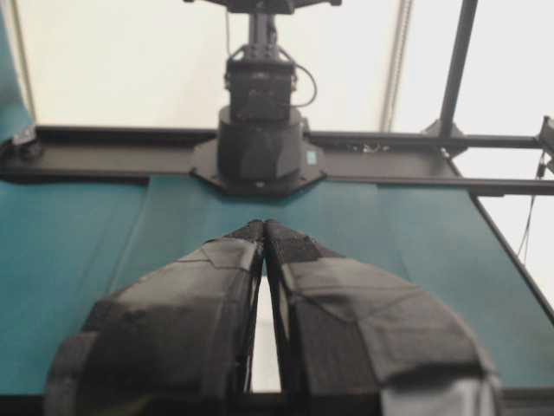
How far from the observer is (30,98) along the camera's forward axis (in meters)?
1.383

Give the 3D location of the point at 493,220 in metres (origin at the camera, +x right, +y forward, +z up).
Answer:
(0.293, 0.708, -0.021)

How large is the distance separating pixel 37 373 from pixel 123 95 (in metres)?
1.009

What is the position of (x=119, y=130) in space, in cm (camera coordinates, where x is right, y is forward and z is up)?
(-23.4, 87.3, 11.7)

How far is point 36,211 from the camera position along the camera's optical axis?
70.1cm

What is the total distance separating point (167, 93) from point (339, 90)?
42.2 cm

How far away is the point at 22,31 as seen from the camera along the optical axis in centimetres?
132.1

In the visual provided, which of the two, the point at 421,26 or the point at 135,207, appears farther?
the point at 421,26

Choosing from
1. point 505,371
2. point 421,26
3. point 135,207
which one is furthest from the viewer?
point 421,26

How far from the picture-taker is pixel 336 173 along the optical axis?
802mm

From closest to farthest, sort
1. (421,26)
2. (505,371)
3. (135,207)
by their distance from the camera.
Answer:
(505,371), (135,207), (421,26)

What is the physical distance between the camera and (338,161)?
0.847 metres

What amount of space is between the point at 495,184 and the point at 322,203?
0.828 feet

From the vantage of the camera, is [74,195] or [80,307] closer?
[80,307]

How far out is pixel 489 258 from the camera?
0.638 metres

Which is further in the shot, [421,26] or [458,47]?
[421,26]

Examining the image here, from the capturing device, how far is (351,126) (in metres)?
1.368

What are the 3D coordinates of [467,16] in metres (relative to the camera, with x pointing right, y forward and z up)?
(0.303, 0.829, 0.283)

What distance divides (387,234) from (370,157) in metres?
0.225

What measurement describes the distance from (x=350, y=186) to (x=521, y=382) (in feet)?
1.183

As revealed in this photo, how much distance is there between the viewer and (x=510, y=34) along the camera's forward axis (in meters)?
1.264

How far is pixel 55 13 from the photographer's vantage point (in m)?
1.292

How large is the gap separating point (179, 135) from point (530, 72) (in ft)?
2.948
